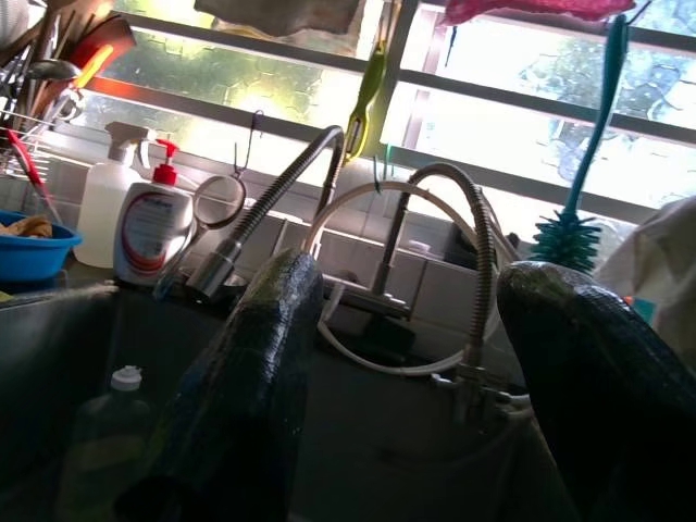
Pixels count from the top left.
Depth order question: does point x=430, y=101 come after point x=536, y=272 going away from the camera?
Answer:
yes
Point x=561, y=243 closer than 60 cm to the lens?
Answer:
yes
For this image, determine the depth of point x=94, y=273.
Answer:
~55.6 cm
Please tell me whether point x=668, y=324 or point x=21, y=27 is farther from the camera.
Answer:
point x=21, y=27
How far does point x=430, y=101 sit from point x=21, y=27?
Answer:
~53.1 cm
